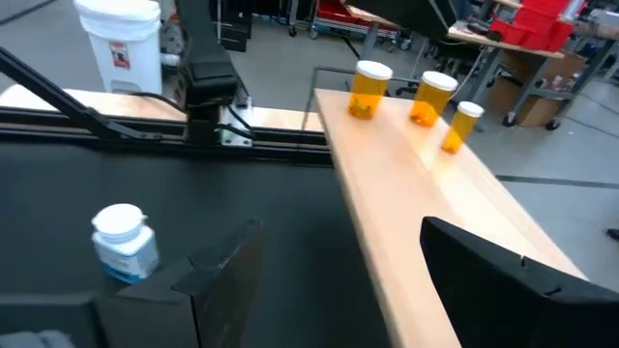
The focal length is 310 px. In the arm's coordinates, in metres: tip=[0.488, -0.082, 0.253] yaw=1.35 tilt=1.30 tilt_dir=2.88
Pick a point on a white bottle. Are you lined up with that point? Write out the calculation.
White bottle: at (124, 242)
Going straight down, the gripper lands: below the picture
Gap right in the picture ≈ -0.165 m
Gap up in the picture ≈ 0.127 m
Picture right, in the arm's axes = (cos(yaw), sin(yaw)) = (cos(1.35), sin(1.35)) = (0.219, 0.976)
Picture up, in the arm's axes = (-sin(yaw), cos(yaw)) = (-0.976, 0.219)
Move = gap right × picture right + gap up × picture up = -0.165 × (0.219, 0.976) + 0.127 × (-0.976, 0.219) = (-0.160, -0.133) m
Target = tip + move = (0.488, -0.082) + (-0.160, -0.133) = (0.328, -0.215) m
Distance to move = √((-0.160)² + (-0.133)²) = 0.208 m
Lined up (within 0.02 m)? 0.208 ≥ 0.02, so no
